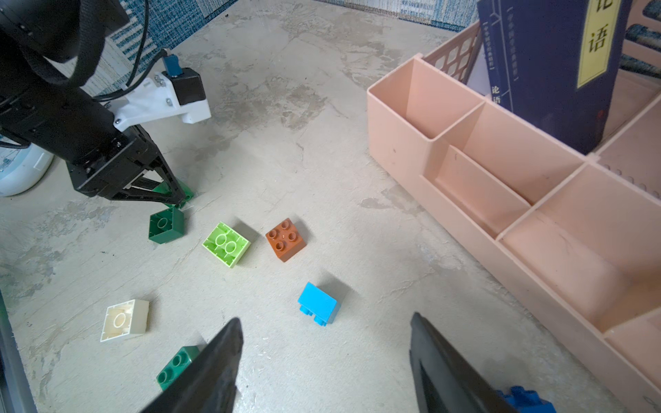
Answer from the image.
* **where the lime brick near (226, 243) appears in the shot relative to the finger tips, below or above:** above
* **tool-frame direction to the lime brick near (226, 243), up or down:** down
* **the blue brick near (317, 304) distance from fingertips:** 12 cm
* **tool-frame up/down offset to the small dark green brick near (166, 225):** down 6 cm
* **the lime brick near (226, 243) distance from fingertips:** 20 cm
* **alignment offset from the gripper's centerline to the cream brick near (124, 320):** left 22 cm, down 13 cm
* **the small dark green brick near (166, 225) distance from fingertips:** 27 cm
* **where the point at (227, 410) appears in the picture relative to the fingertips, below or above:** below
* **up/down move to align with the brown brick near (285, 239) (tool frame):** down 6 cm
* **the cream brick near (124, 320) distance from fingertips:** 27 cm
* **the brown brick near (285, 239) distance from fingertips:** 16 cm
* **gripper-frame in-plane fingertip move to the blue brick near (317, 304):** left 1 cm, down 8 cm
